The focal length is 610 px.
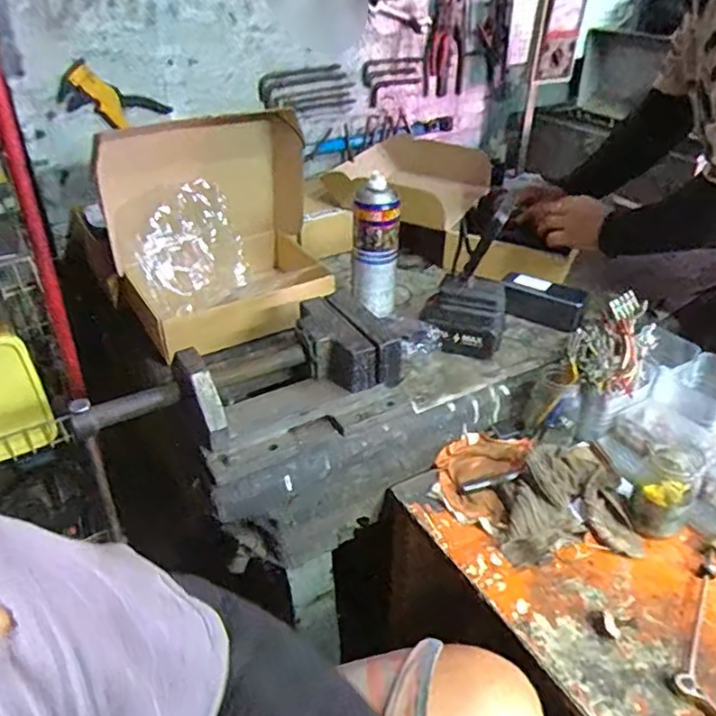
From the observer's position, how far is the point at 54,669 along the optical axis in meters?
0.225

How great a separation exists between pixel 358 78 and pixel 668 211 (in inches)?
27.07

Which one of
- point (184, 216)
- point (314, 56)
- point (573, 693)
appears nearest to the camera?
point (573, 693)

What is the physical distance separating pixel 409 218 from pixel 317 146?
13.00 inches

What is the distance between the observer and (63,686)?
0.748 ft

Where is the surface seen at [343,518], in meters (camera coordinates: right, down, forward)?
(-0.018, 0.195, 0.741)

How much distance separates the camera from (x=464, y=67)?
4.351ft

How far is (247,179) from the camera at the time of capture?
978mm

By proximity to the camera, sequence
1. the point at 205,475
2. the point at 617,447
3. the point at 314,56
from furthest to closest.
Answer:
the point at 314,56, the point at 617,447, the point at 205,475

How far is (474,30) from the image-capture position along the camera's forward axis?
4.223 feet

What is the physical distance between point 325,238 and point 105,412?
0.566m

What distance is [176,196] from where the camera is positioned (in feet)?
2.870

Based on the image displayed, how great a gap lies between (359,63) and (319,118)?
133mm

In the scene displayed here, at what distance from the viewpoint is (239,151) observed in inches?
36.62

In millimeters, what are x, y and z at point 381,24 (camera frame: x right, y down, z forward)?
(47, -653, 1190)

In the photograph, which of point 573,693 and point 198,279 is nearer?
point 573,693

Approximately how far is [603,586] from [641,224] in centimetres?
49.2

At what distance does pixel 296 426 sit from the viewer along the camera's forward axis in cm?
70.7

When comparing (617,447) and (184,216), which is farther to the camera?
(184,216)

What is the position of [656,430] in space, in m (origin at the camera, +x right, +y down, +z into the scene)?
(0.380, 0.093, 0.775)

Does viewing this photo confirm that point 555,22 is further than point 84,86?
Yes

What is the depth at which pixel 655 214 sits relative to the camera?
834mm

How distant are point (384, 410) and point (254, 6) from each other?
0.742 meters
